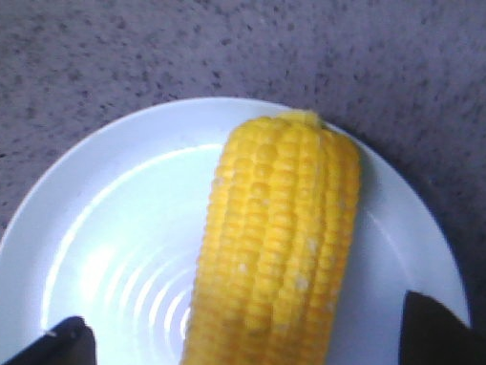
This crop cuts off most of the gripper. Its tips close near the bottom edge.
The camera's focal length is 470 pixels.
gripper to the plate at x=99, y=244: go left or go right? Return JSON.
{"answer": "left"}
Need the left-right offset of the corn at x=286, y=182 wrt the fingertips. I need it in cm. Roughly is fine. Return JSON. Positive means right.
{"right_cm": 1}
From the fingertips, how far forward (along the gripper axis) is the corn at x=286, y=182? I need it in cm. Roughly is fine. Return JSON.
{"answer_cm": 4}
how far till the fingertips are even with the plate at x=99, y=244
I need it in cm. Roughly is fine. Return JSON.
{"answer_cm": 8}
